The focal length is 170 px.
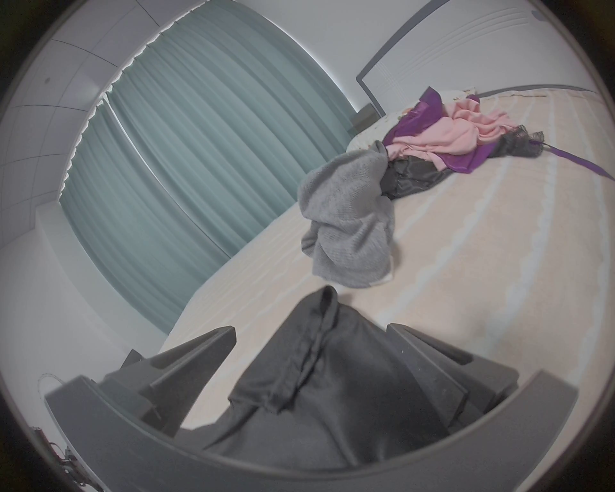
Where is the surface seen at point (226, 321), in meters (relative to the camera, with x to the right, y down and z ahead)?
(-0.187, 0.174, 0.346)

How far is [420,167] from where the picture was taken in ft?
0.78

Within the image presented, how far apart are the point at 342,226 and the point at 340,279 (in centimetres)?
5.9

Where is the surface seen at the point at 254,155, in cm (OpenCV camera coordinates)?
(-42.6, -73.5, 120.2)

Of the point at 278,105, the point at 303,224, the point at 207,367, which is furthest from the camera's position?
the point at 278,105

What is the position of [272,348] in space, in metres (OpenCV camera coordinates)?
(-0.037, 0.109, 0.158)

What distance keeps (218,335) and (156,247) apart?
6.254 ft

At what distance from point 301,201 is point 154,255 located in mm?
1885

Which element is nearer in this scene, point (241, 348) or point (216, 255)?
point (241, 348)

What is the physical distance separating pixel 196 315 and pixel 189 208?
1072 mm

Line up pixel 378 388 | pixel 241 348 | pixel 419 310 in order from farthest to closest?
pixel 241 348, pixel 419 310, pixel 378 388

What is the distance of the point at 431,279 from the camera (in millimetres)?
128

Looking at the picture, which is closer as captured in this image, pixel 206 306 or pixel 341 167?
pixel 341 167

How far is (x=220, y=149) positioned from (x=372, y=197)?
4.622 feet

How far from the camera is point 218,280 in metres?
0.80

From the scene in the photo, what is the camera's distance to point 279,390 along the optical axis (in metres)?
0.12

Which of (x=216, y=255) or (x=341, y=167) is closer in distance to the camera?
(x=341, y=167)

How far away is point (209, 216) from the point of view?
1.31 meters

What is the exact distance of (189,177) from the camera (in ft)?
3.81

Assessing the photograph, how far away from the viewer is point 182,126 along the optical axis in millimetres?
991

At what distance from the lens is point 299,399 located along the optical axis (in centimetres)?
11.1

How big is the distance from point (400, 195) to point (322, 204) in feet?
0.52

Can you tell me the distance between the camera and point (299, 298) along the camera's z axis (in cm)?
24.1
